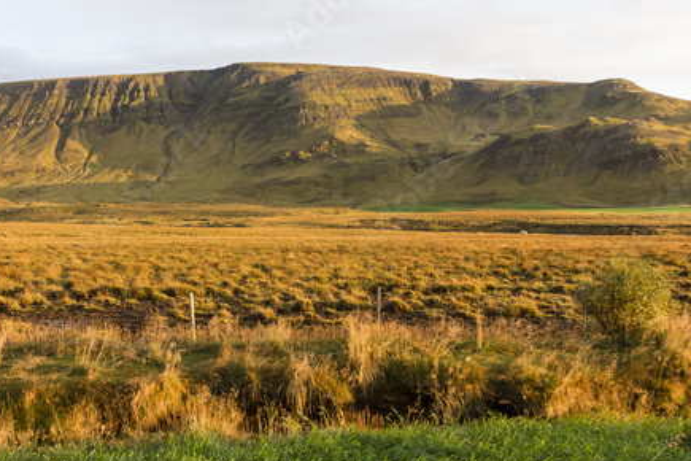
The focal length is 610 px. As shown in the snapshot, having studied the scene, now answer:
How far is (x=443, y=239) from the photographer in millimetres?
51965

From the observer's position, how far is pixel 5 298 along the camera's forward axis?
2277 cm

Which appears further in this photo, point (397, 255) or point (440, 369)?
point (397, 255)

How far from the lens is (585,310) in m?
15.9

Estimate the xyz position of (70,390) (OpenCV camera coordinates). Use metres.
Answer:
(-4.81, 2.78, 10.14)

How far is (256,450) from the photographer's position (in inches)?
310

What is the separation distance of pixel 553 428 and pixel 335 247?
1318 inches

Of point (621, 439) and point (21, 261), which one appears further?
point (21, 261)

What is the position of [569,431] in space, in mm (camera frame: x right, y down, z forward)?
(3043, 2824, 9208)

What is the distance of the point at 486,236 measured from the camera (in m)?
57.6

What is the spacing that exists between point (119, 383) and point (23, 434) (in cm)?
195

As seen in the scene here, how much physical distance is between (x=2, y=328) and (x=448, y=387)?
12.3m

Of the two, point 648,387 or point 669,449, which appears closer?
point 669,449

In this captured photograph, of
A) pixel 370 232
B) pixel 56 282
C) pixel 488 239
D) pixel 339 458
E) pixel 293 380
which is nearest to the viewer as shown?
pixel 339 458

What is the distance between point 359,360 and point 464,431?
3220 millimetres

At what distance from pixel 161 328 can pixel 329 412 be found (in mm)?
8207

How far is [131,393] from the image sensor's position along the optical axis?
33.7 ft

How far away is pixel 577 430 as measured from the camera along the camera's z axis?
9373 millimetres

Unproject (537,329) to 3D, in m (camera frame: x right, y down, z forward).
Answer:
(5.26, 2.82, 18.40)

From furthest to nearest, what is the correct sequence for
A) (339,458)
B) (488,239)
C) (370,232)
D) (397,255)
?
(370,232) > (488,239) > (397,255) > (339,458)

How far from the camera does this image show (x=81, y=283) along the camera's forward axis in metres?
26.5

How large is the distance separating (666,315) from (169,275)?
833 inches

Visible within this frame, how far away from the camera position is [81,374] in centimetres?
1081
